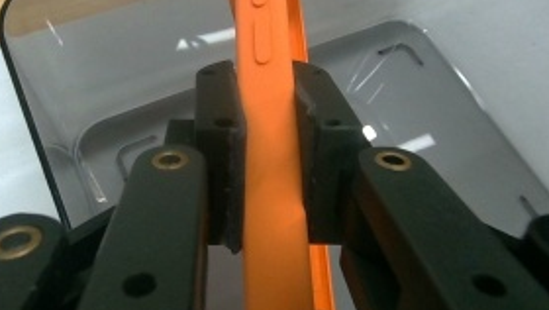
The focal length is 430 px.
Between point (279, 103) and point (63, 50), the greater distance from the camera belongs to point (63, 50).
The z-distance from the camera to point (214, 236) is 3.5 inches.
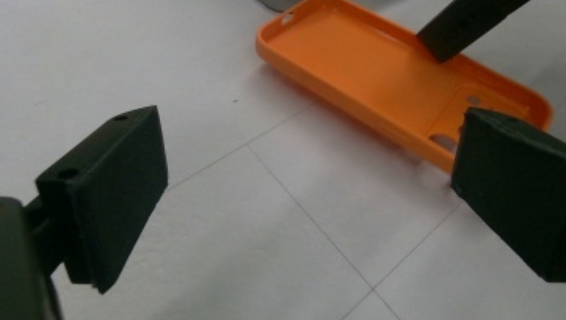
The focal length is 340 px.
Between the case at (380, 76) and point (187, 317), the greater distance from the camera belongs to the case at (380, 76).
The z-distance from the camera to point (381, 276) is 5.9 inches.
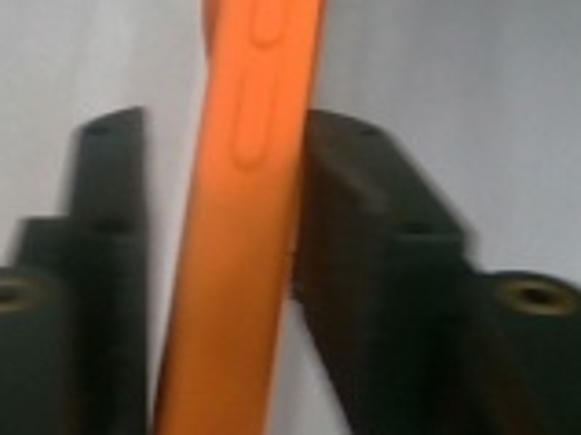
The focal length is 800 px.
Between point (232, 118) and point (546, 195), the greater distance from the camera belongs to point (546, 195).
The z-distance from the camera to the case at (257, 85) is 3.8 inches.
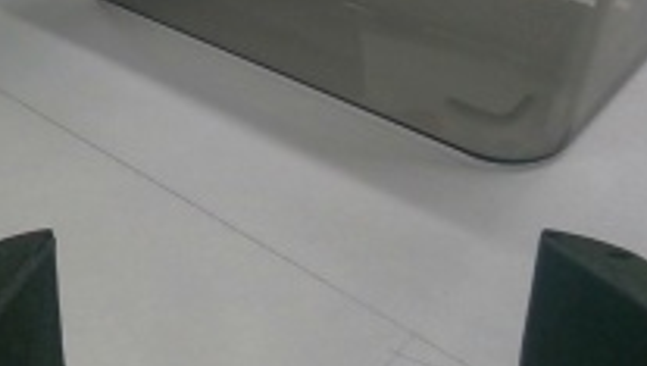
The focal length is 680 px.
Between point (220, 132) and point (482, 61), the greater distance from the camera belongs to point (220, 132).
The z-distance from the camera to point (279, 139) is 9.1 inches.
